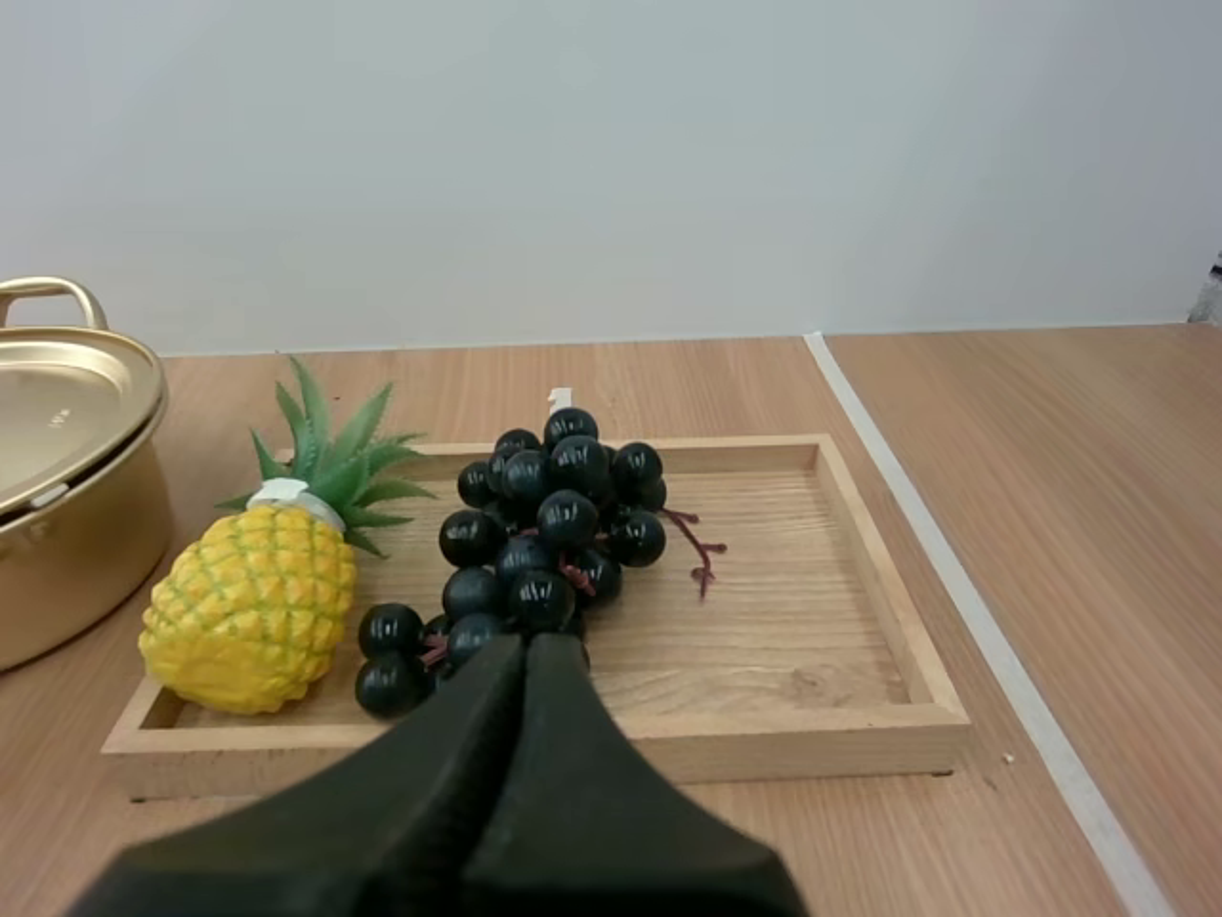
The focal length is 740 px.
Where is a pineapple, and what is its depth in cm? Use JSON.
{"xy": [243, 619], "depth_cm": 21.7}
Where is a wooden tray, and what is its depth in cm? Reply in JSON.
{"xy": [804, 673], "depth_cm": 25.7}
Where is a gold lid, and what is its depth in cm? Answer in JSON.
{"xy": [79, 386], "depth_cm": 30.7}
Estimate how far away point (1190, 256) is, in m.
0.467
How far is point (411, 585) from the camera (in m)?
0.295
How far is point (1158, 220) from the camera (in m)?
0.452
